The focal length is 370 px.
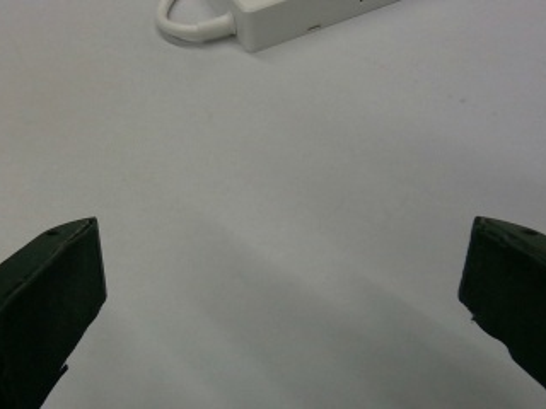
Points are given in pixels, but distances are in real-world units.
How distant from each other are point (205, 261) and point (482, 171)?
117mm

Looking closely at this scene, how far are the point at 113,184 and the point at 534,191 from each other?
0.565ft

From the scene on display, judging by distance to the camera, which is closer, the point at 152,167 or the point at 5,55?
the point at 152,167

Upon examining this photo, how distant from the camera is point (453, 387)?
11.3cm

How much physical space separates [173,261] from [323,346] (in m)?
0.06

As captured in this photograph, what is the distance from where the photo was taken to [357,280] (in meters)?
0.13

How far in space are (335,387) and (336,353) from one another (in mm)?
10

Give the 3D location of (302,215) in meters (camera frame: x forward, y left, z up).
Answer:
(0.148, -0.011, -0.004)

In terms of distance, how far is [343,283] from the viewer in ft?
0.43

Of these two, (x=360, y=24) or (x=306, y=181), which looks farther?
(x=360, y=24)

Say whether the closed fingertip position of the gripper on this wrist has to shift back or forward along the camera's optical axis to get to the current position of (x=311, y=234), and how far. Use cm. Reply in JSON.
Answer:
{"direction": "forward", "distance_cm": 3.0}

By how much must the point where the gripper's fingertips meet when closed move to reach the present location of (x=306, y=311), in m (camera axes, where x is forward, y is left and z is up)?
(0.014, -0.010, -0.028)

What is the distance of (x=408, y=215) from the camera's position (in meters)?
0.15

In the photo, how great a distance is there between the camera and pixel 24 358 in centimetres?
6.0

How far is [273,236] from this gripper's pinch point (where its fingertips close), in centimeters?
3.1

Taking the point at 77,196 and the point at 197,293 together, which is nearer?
the point at 197,293

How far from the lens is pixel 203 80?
0.20 metres

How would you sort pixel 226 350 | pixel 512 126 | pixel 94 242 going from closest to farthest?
pixel 94 242 → pixel 226 350 → pixel 512 126

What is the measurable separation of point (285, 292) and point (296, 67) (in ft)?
0.41

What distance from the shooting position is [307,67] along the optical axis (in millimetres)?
198

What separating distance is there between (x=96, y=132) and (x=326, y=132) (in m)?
0.11

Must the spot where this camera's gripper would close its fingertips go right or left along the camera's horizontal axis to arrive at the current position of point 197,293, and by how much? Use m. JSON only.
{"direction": "left", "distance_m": 0.028}

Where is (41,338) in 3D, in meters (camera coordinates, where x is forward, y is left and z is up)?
(0.065, 0.043, -0.025)

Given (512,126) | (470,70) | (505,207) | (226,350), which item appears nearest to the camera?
(226,350)

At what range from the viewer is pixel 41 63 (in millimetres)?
214

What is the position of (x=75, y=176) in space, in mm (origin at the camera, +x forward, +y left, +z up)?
(164, 91, 13)

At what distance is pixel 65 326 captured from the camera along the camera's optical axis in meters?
0.07
